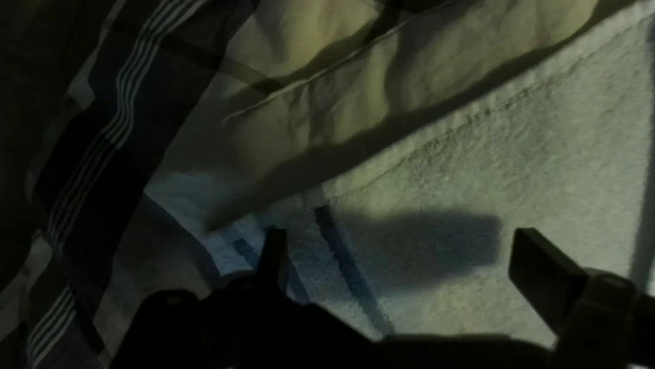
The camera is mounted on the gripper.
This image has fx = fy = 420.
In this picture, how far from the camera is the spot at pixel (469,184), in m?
0.168
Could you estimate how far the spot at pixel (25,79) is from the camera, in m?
0.744
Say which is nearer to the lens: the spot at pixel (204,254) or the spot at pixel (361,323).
spot at pixel (361,323)
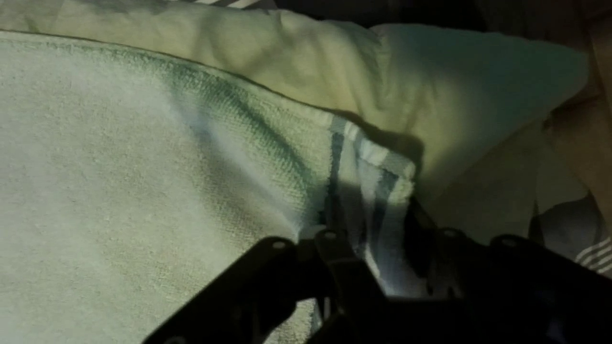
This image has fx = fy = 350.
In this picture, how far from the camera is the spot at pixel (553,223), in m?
0.258
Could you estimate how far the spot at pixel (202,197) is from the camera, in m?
0.198
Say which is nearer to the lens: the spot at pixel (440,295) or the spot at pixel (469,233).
spot at pixel (440,295)
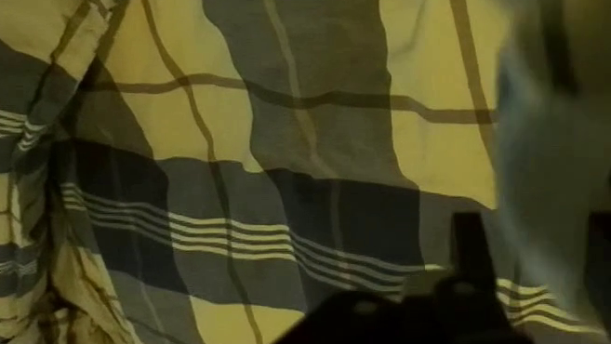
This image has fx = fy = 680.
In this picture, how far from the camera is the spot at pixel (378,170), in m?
0.433
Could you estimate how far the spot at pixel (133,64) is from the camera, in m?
0.565
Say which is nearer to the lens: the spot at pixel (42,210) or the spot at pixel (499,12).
spot at pixel (499,12)
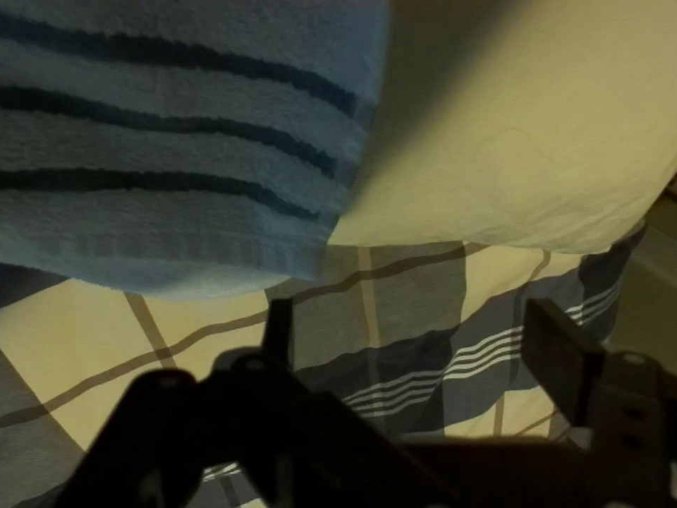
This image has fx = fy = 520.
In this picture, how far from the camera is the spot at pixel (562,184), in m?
0.301
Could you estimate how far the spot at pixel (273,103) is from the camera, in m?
0.162
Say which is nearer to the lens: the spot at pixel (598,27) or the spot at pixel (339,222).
spot at pixel (598,27)
